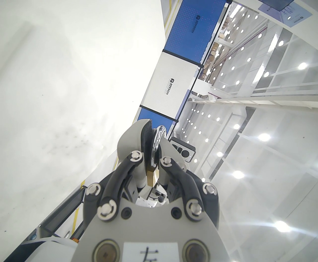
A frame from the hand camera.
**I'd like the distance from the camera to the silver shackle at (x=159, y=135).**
The depth is 0.12 m.

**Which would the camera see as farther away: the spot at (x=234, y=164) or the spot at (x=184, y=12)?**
Probably the spot at (x=234, y=164).

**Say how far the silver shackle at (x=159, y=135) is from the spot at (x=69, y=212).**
They're about 2.44 m apart.

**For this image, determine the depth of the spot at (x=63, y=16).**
The spot at (x=63, y=16) sits about 0.11 m away.

